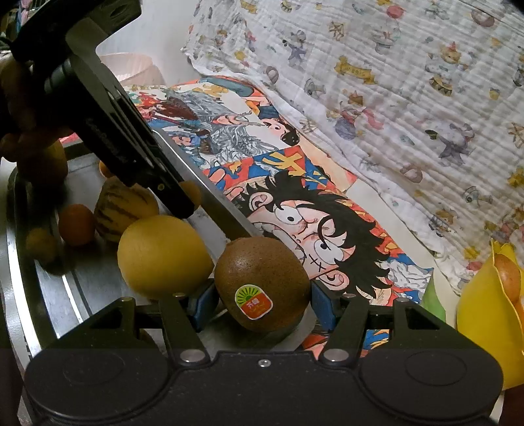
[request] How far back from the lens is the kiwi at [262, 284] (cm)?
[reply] About 12.3 cm.
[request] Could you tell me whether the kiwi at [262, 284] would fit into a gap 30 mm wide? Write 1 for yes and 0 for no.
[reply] 0
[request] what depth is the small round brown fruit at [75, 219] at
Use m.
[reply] About 0.142 m.
